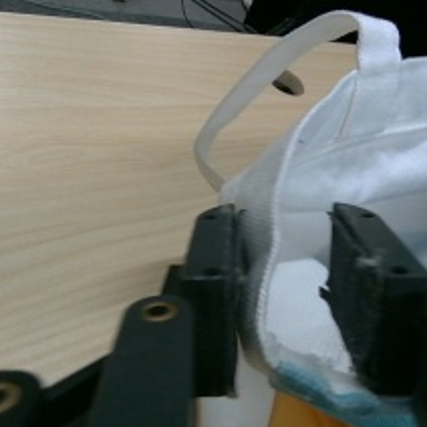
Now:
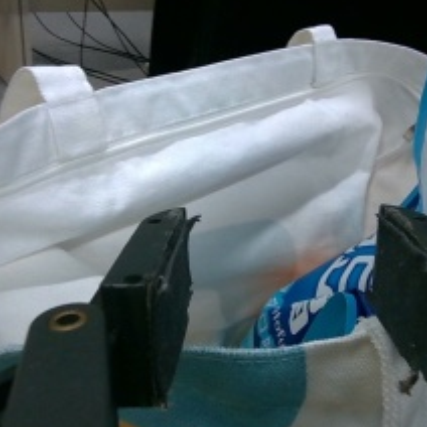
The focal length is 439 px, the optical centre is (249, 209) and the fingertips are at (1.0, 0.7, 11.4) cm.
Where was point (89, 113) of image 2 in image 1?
[387, 91]
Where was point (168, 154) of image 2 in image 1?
[421, 150]
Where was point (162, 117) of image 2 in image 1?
out of view
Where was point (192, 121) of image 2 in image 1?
out of view
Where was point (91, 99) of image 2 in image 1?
[396, 73]
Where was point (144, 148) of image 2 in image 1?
[403, 137]
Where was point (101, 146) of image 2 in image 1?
[377, 129]
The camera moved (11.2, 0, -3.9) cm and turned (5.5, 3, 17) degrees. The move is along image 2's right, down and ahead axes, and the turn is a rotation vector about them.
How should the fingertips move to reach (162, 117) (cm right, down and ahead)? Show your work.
In image 1: out of view, so can't triangulate
Depth: about 24.4 cm
Right of the camera = (x - centre x) * depth / focal length = (162 - 249) * 24.4 / 439 = -4.8 cm
Down from the camera = (y - centre y) * depth / focal length = (117 - 209) * 24.4 / 439 = -5.1 cm
Offset = (right, down, depth) - fingertips = (-4.8, -5.1, 24.4) - (1.0, 0.7, 11.4) = (-5.8, -5.8, 13.0) cm
Between the fingers? no
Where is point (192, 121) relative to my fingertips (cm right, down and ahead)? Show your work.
In image 1: out of view, so can't triangulate
Depth: about 25.6 cm
Right of the camera = (x - centre x) * depth / focal length = (192 - 249) * 25.6 / 439 = -3.3 cm
Down from the camera = (y - centre y) * depth / focal length = (121 - 209) * 25.6 / 439 = -5.1 cm
Offset = (right, down, depth) - fingertips = (-3.3, -5.1, 25.6) - (1.0, 0.7, 11.4) = (-4.3, -5.8, 14.2) cm
Between the fingers? no
